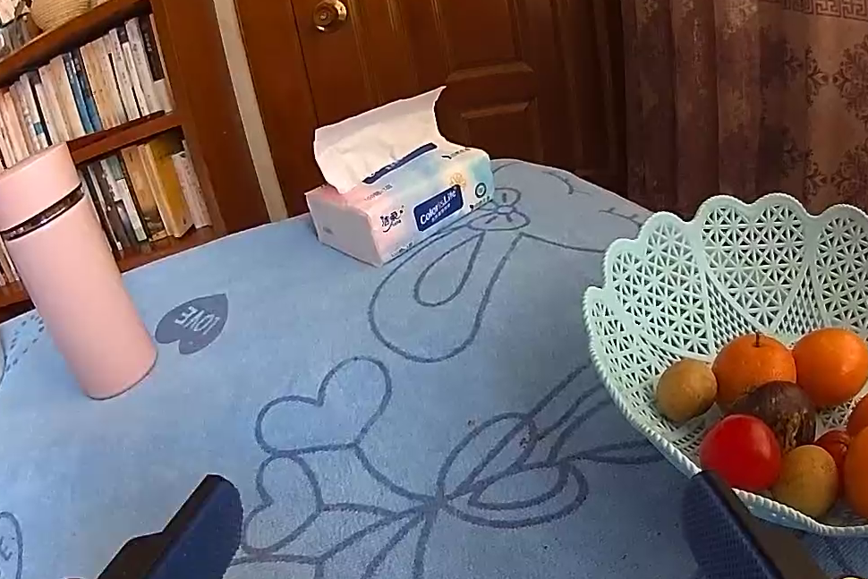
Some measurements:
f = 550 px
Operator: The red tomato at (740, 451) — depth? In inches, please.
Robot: 6.4 in
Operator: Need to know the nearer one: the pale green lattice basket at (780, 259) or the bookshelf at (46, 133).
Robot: the pale green lattice basket
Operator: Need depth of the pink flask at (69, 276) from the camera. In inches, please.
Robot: 10.6 in
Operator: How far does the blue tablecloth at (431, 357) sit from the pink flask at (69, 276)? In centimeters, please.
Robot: 22.5 cm
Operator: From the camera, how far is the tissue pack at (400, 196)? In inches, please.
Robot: 15.2 in
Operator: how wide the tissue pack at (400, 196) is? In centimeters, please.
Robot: 14.3 cm
